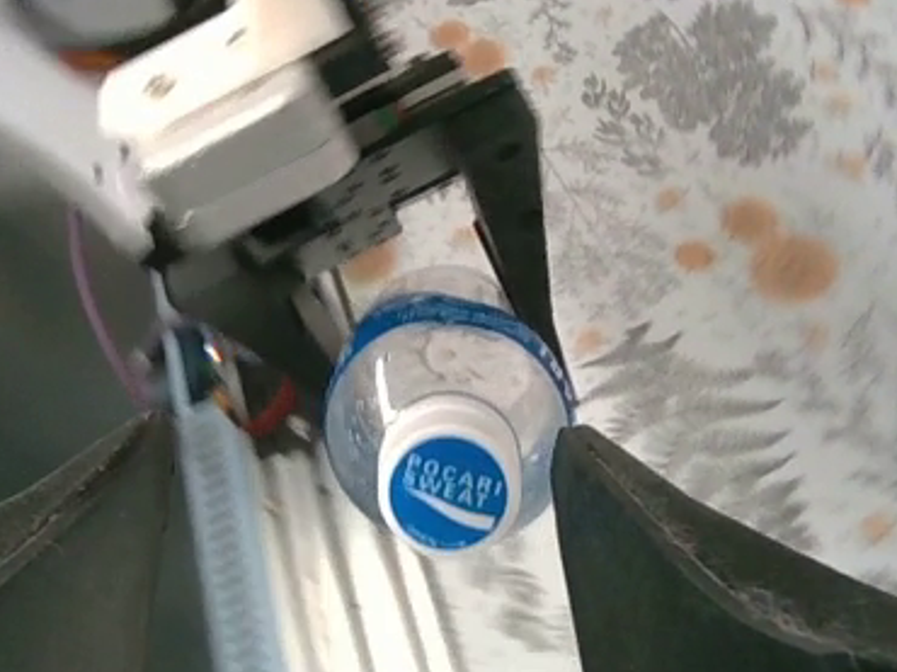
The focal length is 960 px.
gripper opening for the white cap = 0.028 m
